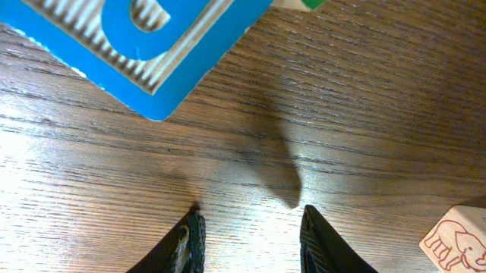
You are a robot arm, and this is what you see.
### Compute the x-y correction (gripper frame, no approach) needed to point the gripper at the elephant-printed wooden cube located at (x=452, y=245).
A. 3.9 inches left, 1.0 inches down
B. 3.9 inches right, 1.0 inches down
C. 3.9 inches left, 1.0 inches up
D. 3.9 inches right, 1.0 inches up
B.

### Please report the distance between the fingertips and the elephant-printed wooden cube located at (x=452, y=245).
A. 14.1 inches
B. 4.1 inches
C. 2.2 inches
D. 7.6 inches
B.

